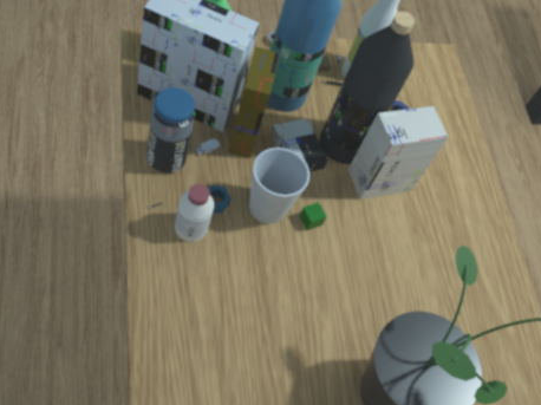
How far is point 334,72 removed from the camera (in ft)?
4.58

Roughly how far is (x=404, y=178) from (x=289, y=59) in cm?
27.4

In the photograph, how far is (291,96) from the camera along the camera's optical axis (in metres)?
1.29

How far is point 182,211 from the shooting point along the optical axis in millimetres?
1098

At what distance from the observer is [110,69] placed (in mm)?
2471

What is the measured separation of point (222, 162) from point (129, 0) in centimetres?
159.9

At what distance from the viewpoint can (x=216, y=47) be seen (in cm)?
111.6

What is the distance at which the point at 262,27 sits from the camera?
2706mm

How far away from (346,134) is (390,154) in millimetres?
104

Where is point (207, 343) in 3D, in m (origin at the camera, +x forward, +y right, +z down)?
(1.080, -0.091, 0.202)

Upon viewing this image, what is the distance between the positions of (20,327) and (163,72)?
1059 mm

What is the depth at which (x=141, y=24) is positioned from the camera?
8.521 ft

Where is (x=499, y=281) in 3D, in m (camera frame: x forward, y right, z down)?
(1.234, 0.378, 0.131)

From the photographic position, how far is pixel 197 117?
1.27 m

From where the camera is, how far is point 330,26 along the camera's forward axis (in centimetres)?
115.8

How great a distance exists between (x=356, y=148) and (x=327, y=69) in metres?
0.21

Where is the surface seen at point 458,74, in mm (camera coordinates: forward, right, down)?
(1461, 371, -251)

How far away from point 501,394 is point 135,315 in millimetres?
511
